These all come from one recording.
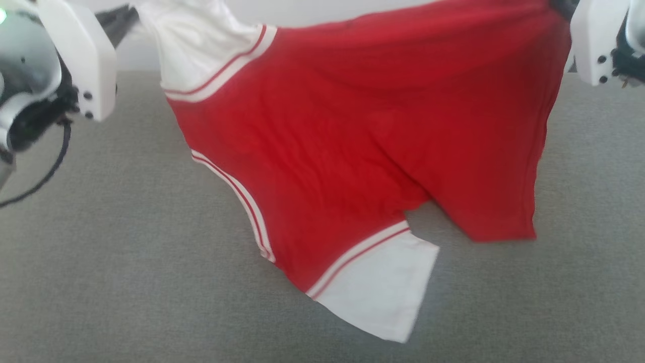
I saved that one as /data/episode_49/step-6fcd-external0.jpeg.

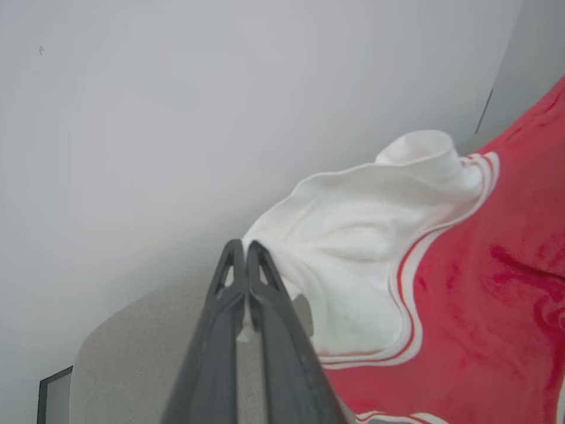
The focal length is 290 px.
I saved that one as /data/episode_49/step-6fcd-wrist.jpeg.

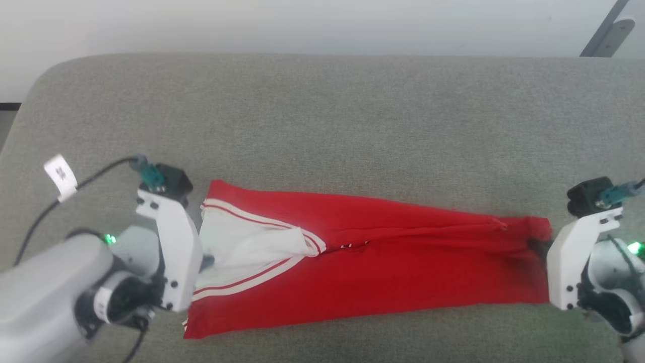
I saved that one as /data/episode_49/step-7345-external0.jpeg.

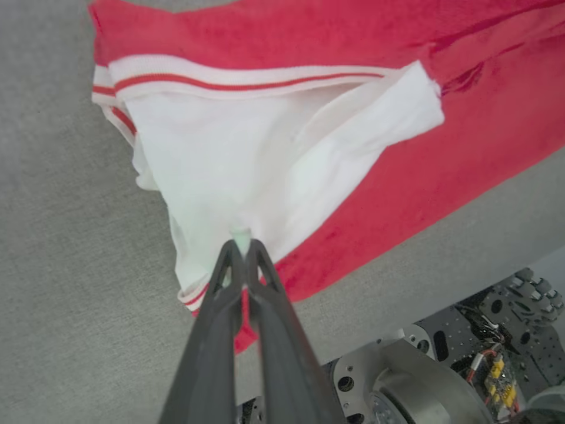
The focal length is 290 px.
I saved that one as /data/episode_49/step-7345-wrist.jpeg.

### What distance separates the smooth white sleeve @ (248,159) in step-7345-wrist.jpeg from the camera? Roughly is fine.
15 cm

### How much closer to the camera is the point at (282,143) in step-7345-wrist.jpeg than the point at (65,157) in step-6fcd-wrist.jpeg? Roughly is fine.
17 cm

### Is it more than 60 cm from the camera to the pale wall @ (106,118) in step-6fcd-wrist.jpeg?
no

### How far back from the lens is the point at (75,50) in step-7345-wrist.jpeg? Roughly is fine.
13 cm

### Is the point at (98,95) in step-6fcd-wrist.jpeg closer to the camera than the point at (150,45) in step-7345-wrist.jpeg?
no

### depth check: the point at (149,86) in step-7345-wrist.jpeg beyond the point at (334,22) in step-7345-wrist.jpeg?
no

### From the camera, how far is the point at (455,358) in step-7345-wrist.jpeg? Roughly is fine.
53 cm

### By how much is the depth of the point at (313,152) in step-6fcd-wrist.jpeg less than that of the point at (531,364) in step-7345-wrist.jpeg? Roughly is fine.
14 cm

